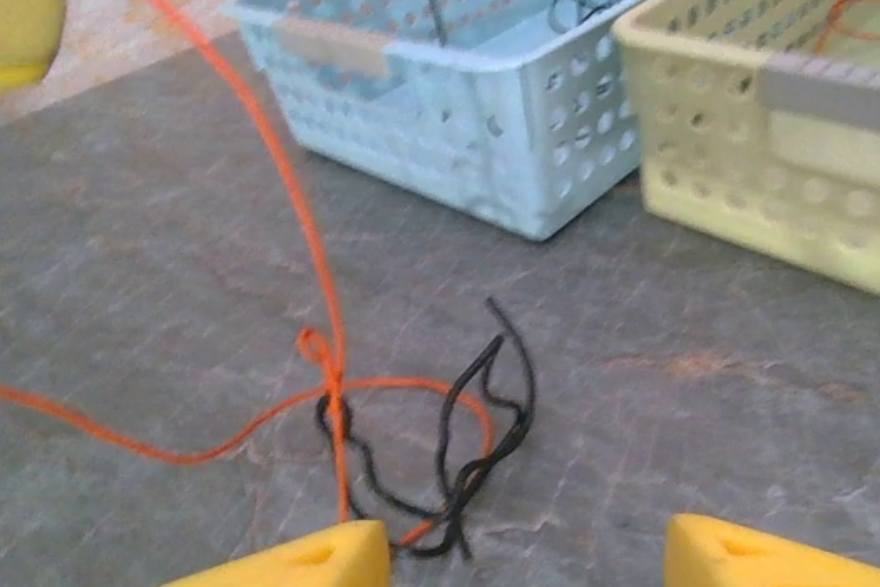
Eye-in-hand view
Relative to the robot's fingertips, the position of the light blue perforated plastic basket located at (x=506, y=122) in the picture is higher.
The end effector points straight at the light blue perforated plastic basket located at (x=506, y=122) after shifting 6 mm left and 27 mm up.
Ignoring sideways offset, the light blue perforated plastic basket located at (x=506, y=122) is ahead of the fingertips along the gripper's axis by 174 mm.
